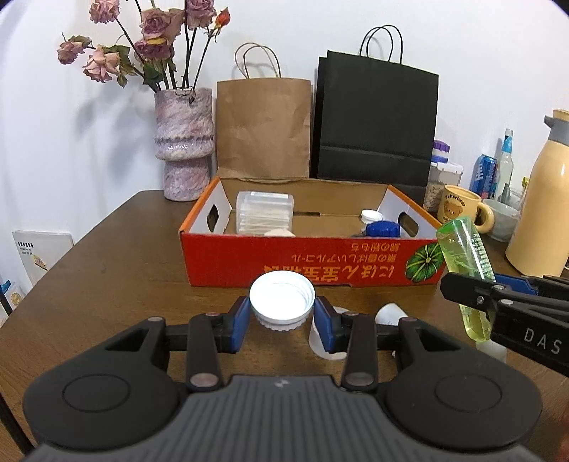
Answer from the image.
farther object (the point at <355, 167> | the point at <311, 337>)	the point at <355, 167>
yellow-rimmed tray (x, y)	no yellow-rimmed tray in this image
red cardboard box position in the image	<309, 259>
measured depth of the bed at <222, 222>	not in the image
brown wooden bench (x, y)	<107, 270>
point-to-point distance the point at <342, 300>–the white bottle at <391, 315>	7.0 centimeters
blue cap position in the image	<382, 228>
